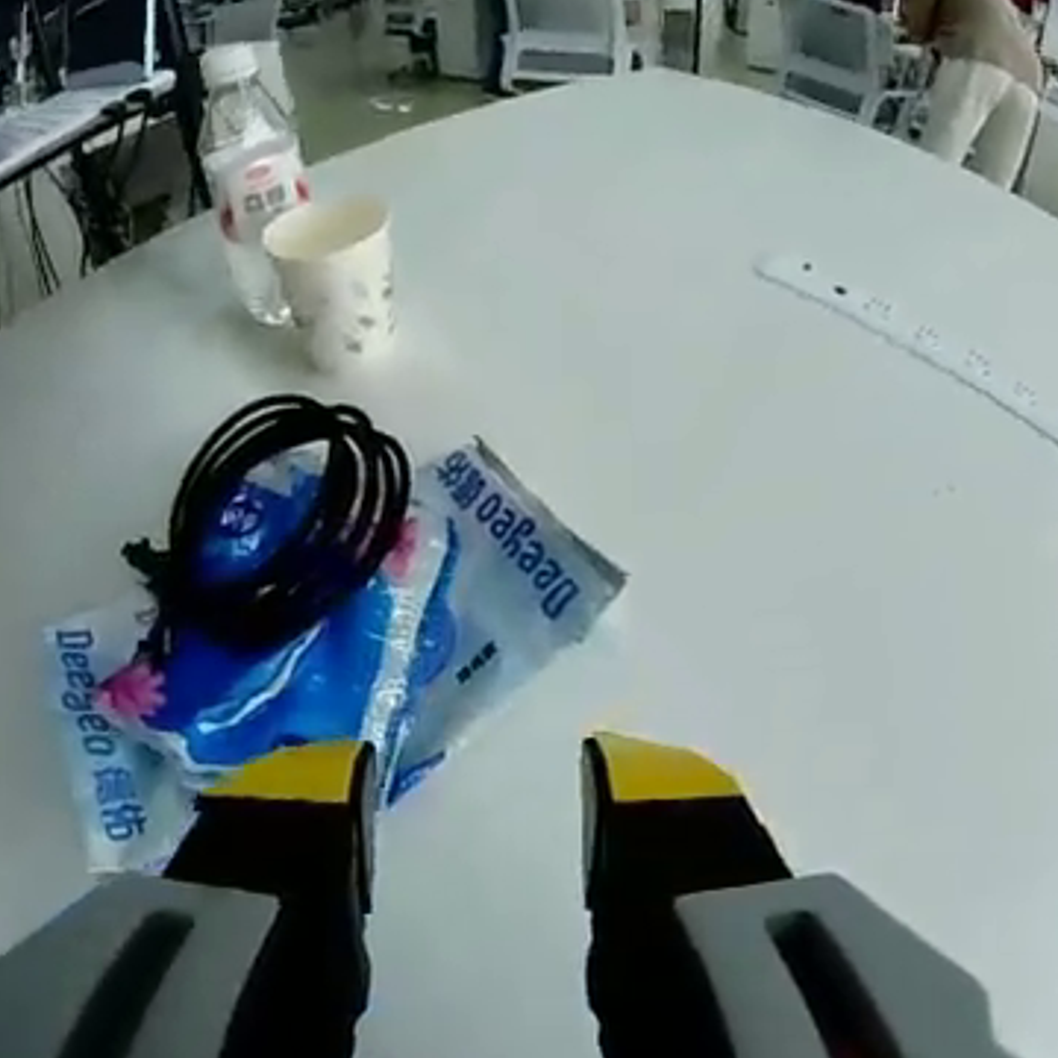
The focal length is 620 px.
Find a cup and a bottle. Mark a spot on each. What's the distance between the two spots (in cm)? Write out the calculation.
Cup: at (318, 260), depth ≈ 27.1 cm
Bottle: at (245, 145), depth ≈ 29.0 cm
Gap across the image ≈ 9.3 cm
Depth gap = 29.0 - 27.1 = 1.9 cm
Distance = √(gap across the image² + depth gap²) = √(9.3² + 1.9²) = 9.5 cm
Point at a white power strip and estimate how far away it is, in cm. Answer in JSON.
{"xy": [794, 274], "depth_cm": 38.1}
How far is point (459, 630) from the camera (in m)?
0.22
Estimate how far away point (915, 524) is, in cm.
23.3
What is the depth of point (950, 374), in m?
0.30
